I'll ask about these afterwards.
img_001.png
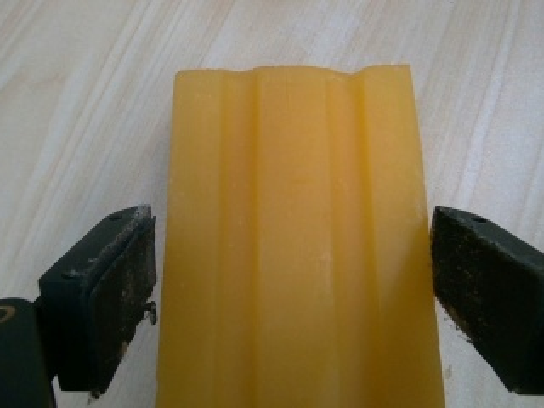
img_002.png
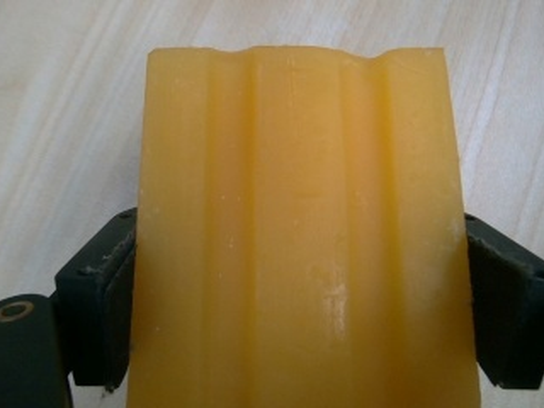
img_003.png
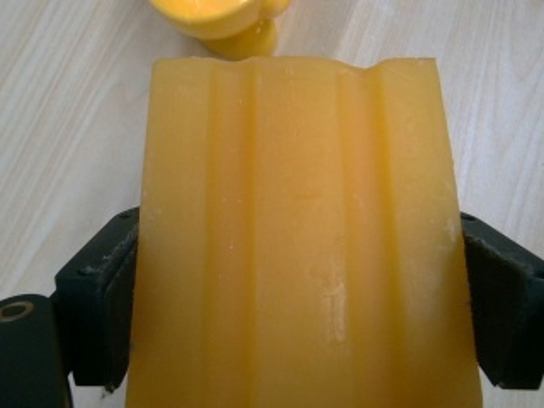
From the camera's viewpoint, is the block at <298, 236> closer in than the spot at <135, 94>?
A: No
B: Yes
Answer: B
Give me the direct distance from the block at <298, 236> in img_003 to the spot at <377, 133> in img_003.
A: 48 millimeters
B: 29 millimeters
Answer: B
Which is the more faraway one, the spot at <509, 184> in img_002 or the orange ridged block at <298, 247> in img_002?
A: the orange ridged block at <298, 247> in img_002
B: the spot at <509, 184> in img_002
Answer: B
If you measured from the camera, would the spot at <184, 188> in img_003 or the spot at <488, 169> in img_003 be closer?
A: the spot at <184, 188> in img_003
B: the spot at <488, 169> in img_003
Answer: A
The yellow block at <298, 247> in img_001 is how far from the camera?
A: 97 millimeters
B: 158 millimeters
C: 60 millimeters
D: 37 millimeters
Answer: A
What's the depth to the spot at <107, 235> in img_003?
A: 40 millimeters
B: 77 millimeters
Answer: B
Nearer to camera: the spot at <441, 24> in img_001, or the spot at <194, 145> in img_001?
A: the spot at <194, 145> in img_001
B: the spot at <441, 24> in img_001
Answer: A
